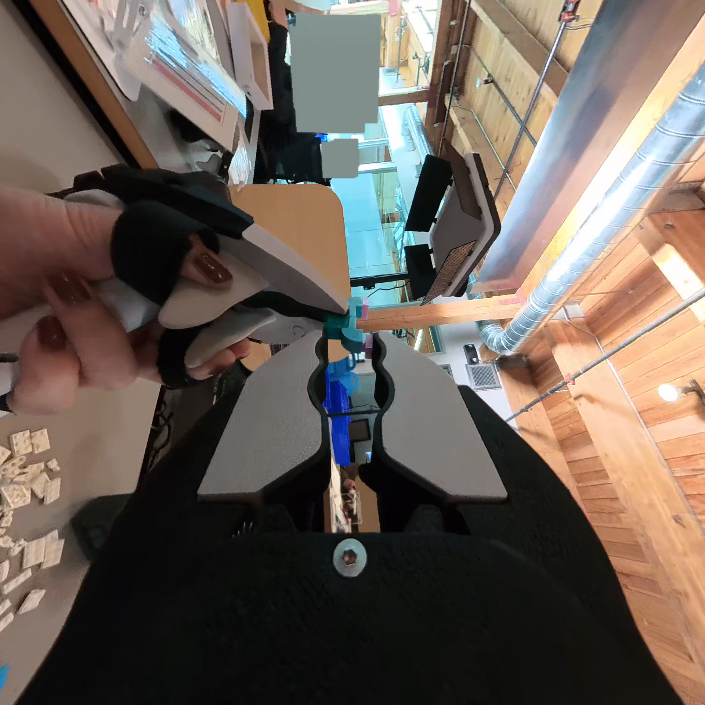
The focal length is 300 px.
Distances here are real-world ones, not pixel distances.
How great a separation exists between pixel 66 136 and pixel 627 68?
2470 mm

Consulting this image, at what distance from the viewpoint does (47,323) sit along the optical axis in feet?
0.35

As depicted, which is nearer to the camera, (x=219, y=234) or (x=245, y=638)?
(x=245, y=638)

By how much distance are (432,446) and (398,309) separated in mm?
3181

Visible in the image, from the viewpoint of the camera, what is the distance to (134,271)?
112mm

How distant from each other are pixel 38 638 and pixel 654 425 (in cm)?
351.0

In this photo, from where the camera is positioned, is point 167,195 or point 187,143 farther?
point 187,143

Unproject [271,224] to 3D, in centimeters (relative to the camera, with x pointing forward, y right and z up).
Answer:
(53.9, -14.8, 23.3)

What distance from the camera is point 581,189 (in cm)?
217.3

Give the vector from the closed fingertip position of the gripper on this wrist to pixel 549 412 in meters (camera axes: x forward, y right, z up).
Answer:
(3.593, 2.494, -0.767)

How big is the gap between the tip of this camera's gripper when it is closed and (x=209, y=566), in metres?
0.11

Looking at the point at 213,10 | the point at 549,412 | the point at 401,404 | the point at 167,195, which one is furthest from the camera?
the point at 549,412

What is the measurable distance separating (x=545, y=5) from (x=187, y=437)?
5.25 m

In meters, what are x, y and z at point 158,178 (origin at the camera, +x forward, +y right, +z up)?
(0.127, -0.083, 0.075)

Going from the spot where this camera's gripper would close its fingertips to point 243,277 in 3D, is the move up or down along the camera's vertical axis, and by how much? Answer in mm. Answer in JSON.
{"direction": "up", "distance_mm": 25}

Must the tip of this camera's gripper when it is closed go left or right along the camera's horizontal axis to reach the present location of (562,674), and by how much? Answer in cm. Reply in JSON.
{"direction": "right", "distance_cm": 2.8}

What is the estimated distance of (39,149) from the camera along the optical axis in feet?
1.22

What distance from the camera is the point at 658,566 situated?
2.12m

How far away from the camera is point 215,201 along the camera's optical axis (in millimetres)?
129

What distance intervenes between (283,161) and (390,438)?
259.2 centimetres

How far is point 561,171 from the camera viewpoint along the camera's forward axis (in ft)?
6.65

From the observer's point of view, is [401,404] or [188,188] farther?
[188,188]

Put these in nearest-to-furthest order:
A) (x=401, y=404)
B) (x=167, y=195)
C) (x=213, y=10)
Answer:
(x=401, y=404), (x=167, y=195), (x=213, y=10)

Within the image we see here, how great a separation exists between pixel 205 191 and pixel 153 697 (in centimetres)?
15.4

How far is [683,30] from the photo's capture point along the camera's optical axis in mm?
1446

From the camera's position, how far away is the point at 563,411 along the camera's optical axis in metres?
3.49

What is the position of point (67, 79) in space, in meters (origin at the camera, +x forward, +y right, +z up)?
(0.422, -0.406, 0.390)
